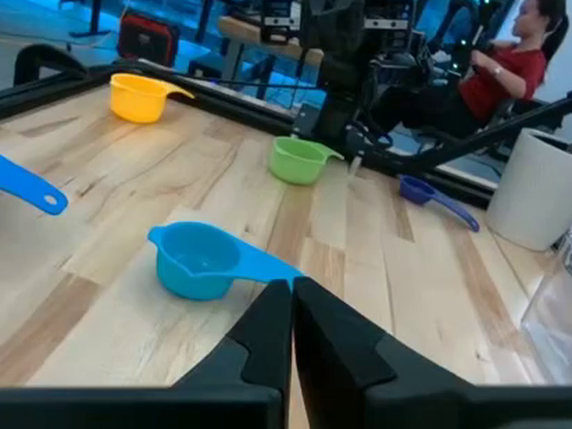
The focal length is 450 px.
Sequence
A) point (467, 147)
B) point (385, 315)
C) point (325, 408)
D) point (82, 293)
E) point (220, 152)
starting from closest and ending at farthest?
point (325, 408) → point (82, 293) → point (385, 315) → point (220, 152) → point (467, 147)

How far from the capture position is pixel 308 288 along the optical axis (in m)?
0.098

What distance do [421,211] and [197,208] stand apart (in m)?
0.338

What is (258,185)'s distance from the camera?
54.5 cm

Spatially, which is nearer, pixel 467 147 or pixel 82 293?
pixel 82 293

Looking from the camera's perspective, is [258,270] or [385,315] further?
[385,315]

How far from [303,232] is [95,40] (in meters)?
4.443

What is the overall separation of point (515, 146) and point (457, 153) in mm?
93

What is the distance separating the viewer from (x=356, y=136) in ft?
2.386

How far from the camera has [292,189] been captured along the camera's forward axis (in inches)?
22.24

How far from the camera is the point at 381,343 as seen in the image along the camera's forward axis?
2.83 inches

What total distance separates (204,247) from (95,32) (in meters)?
4.552

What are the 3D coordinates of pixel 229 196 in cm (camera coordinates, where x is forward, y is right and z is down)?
(49.5, -6.3, -2.0)

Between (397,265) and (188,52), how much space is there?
4110 millimetres

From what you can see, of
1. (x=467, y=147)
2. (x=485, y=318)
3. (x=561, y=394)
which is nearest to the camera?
(x=561, y=394)

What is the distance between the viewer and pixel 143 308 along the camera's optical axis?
11.99 inches

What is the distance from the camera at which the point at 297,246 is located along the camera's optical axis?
0.449 metres

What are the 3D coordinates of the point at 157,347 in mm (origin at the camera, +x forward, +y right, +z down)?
(280, -82, 85)

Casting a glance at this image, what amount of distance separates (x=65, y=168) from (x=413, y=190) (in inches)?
18.05

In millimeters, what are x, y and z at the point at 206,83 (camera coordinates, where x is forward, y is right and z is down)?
(810, -146, -237)

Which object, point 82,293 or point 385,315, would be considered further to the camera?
point 385,315

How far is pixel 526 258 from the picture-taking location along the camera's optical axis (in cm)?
61.5

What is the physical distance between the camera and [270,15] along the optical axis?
22.31 inches
